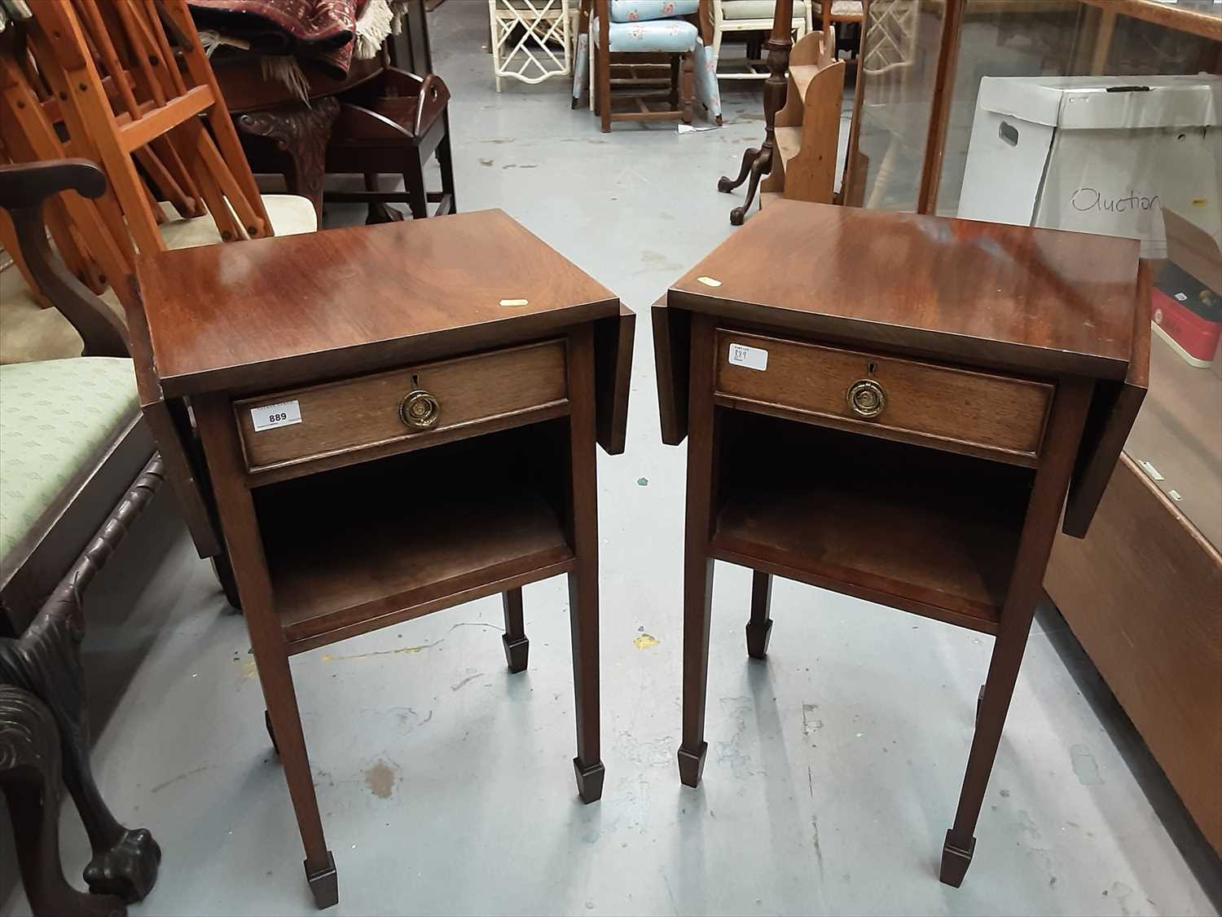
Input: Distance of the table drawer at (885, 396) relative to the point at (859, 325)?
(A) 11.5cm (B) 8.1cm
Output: B
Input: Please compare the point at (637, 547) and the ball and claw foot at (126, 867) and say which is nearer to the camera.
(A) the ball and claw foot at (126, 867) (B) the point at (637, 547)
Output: A
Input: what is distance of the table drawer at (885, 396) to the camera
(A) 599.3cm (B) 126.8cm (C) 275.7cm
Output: B
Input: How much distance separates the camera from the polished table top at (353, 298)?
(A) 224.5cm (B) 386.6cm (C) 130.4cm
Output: C
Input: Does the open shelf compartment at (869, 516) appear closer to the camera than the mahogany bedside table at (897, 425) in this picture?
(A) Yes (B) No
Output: B
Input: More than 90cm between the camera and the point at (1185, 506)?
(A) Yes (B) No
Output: A
